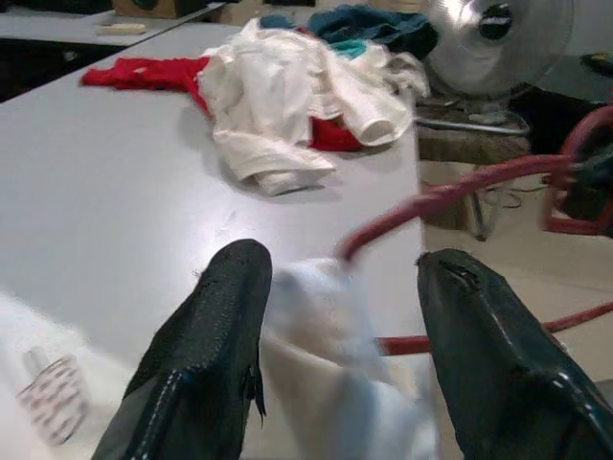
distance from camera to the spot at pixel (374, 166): 51 cm
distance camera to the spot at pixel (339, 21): 76 cm
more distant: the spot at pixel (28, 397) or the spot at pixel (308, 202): The spot at pixel (308, 202)
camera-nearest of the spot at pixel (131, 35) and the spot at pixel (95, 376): The spot at pixel (95, 376)
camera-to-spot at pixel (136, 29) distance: 103 cm
